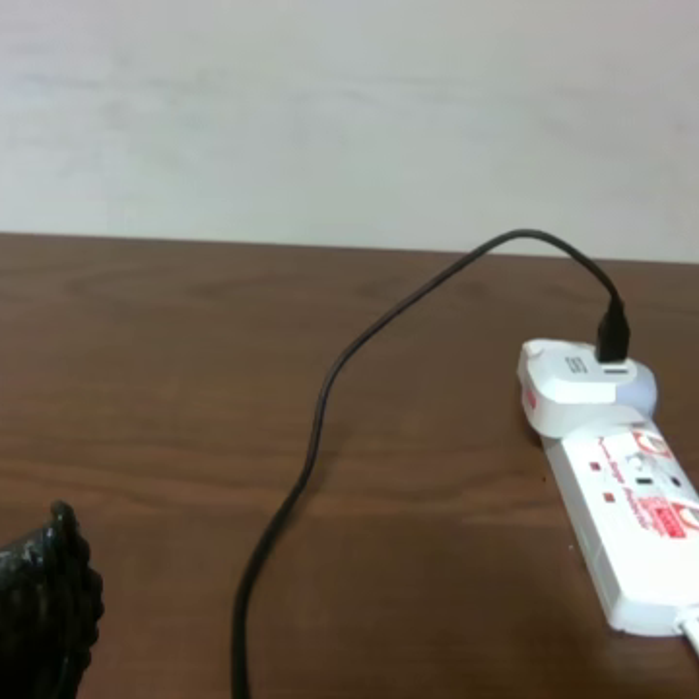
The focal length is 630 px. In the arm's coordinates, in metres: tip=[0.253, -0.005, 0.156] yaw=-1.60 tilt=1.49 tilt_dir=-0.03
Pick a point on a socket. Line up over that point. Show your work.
Socket: pixel (633, 509)
Spot straight below the gripper: below the image
Gap right in the image: about 0.115 m
Gap up in the image: about 0.153 m
Image right, in the arm's axes = (cos(yaw), sin(yaw)) = (cos(-1.60), sin(-1.60)) = (-0.029, -1.000)
Image up, in the arm's axes = (-sin(yaw), cos(yaw)) = (1.000, -0.029)
Move = gap right * image right + gap up * image up = 0.115 * (-0.029, -1.000) + 0.153 * (1.000, -0.029) = (0.150, -0.119) m
New position = tip + move = (0.253, -0.005) + (0.150, -0.119) = (0.403, -0.124) m
Length of the move = sqrt(0.150^2 + (-0.119)^2) = 0.191 m
Lined up already (within 0.02 m)? 0.191 >= 0.02, so no
